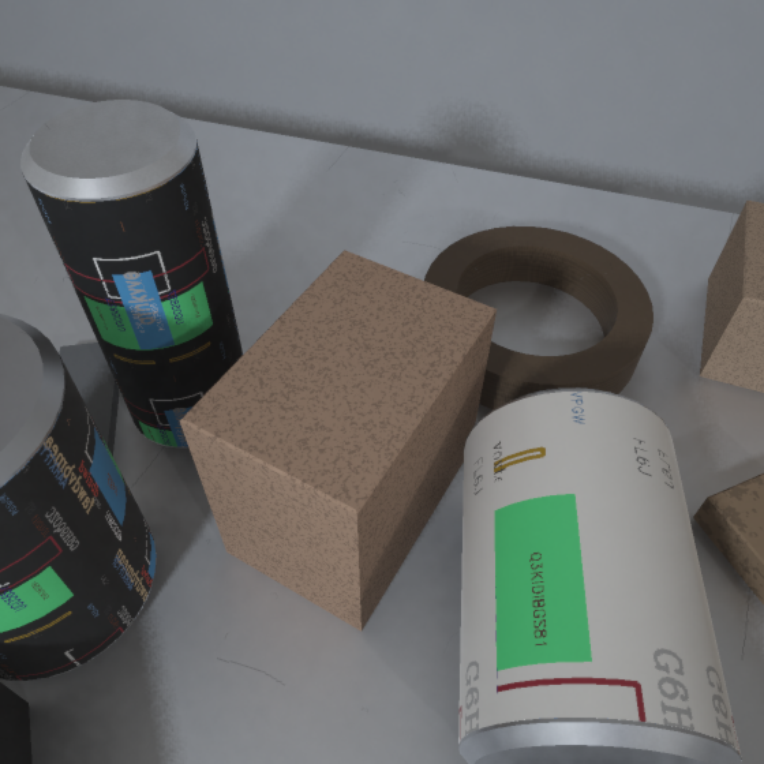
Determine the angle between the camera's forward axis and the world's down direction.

40°

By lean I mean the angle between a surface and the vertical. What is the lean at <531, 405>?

62°

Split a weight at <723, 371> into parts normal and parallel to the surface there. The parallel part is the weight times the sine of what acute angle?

90°

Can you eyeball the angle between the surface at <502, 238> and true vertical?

90°

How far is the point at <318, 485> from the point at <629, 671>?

9 centimeters

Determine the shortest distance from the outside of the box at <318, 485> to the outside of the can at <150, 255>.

3 centimeters

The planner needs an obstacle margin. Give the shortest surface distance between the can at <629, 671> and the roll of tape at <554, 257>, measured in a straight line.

4 centimeters

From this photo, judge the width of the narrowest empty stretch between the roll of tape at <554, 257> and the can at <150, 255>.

9 centimeters

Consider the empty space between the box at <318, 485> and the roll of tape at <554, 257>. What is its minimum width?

3 centimeters

